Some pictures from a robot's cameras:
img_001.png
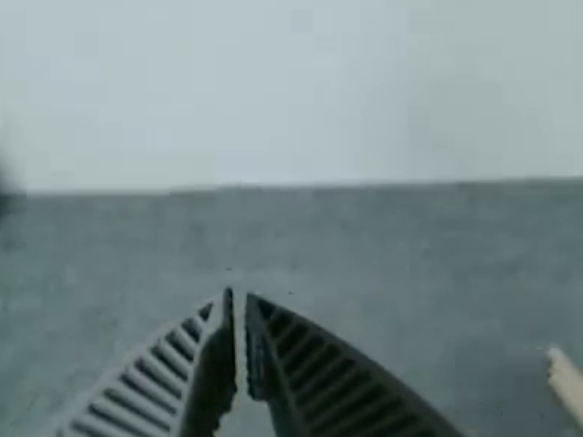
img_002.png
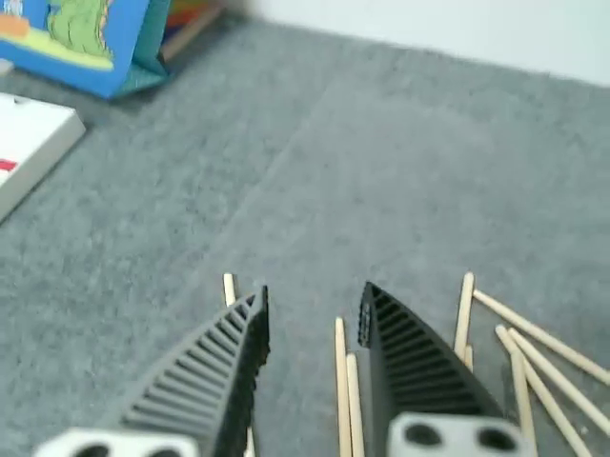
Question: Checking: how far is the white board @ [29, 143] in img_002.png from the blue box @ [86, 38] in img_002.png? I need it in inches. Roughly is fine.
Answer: 4

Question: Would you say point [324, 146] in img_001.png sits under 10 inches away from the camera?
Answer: nope

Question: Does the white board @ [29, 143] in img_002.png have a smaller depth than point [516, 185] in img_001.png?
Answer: yep

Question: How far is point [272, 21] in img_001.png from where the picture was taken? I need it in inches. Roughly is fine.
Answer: 18

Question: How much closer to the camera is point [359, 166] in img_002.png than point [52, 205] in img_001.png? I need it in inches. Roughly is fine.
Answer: 9

